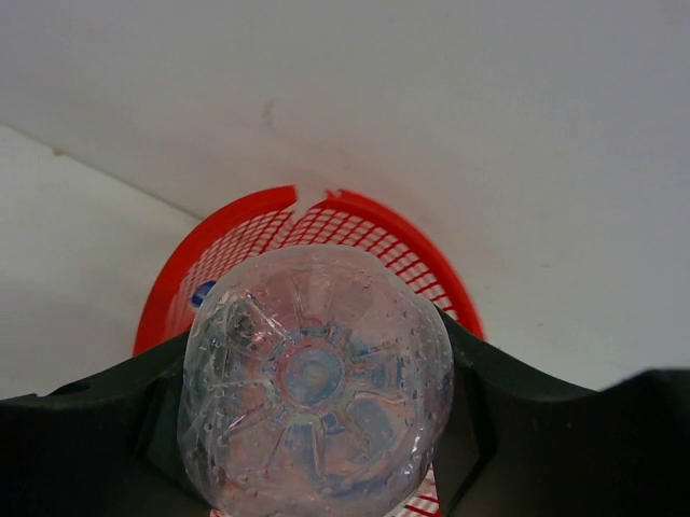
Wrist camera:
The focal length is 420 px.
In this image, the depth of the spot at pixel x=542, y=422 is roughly 5 centimeters.
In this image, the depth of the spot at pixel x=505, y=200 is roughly 34 centimeters.
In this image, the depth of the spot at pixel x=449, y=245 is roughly 41 centimeters.
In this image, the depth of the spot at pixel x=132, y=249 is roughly 43 centimeters.
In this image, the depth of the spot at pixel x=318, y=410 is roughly 8 centimeters.
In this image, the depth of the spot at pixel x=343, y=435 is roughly 8 centimeters.
